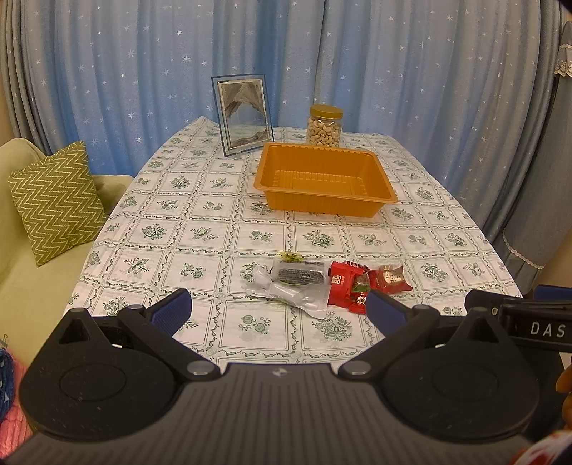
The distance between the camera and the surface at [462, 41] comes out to 68.3 centimeters.
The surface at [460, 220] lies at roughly 52.8 centimeters from the camera.
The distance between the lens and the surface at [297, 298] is 34.3 centimeters.
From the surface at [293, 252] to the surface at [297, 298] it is 8.6 centimeters.
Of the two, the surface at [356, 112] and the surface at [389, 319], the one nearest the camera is the surface at [389, 319].
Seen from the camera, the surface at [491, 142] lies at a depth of 100.4 centimeters.
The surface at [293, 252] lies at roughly 40.8 centimeters from the camera.
